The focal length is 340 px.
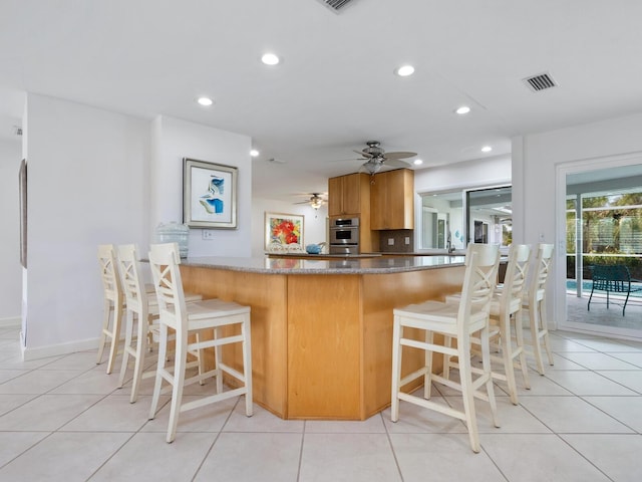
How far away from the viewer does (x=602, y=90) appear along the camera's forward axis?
3004 mm

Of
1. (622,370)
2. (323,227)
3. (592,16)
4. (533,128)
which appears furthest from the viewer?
(323,227)

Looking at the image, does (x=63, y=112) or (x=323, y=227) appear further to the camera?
(x=323, y=227)

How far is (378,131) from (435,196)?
261 cm

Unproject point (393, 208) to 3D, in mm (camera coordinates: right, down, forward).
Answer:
(1322, -593, 6145)

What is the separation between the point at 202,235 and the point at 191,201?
16.3 inches

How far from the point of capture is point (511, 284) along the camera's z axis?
2145 millimetres

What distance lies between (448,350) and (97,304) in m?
3.35

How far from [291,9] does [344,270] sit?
155 cm

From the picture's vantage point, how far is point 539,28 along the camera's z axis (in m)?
2.15

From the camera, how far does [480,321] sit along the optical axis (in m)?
1.91

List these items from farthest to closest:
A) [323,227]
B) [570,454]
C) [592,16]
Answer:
1. [323,227]
2. [592,16]
3. [570,454]

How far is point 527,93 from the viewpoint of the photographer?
3.06 meters

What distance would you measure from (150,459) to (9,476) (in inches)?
22.5

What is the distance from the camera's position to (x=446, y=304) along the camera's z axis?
221 centimetres

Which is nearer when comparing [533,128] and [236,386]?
[236,386]

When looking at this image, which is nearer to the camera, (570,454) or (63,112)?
(570,454)

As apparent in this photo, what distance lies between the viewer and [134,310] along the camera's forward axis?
7.87 feet

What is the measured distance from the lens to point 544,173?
13.5ft

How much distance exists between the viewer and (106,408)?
6.91 feet

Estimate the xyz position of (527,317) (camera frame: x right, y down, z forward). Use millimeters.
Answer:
(2730, 1016, 4477)

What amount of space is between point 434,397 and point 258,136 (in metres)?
3.44

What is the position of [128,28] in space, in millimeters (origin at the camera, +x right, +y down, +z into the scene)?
(-1211, -1337, 2131)
